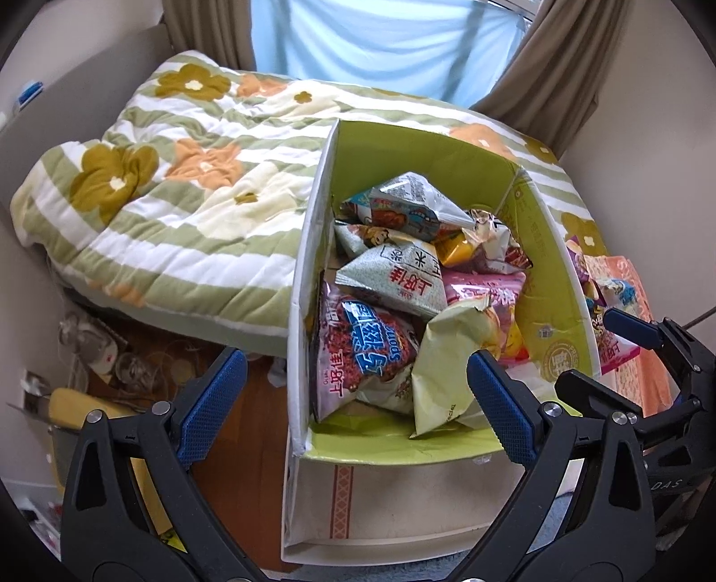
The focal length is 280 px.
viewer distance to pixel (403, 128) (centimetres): 27.4
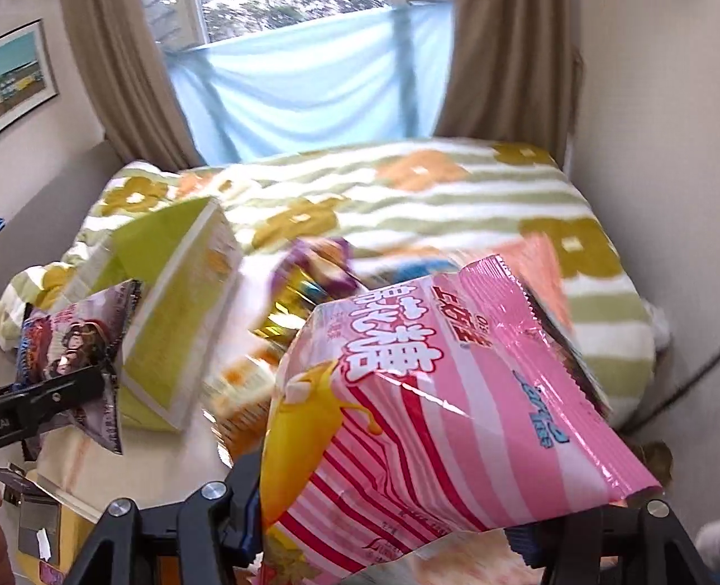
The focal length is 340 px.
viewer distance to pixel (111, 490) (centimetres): 27.3
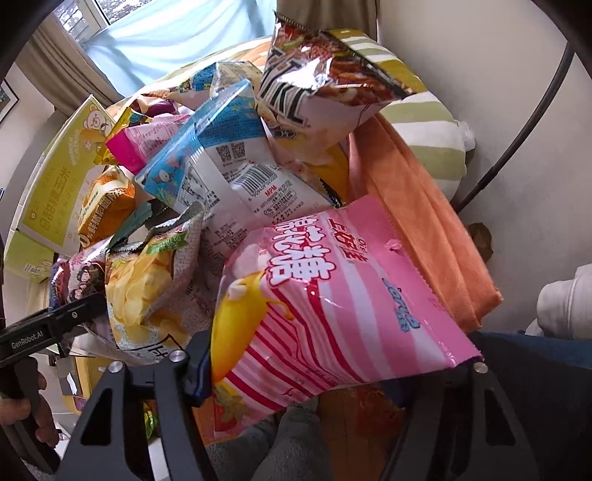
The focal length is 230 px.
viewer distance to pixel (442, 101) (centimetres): 56.1
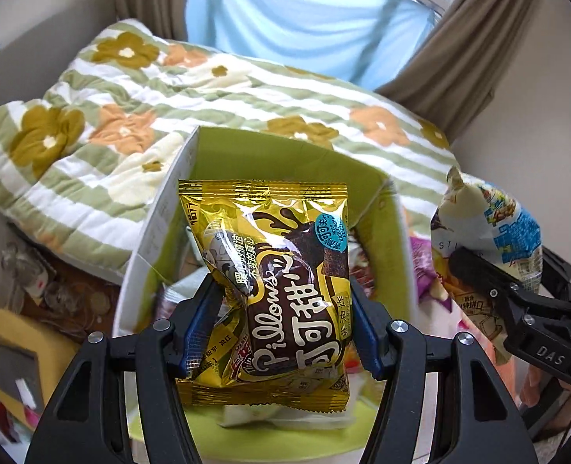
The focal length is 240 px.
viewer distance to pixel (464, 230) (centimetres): 9.8
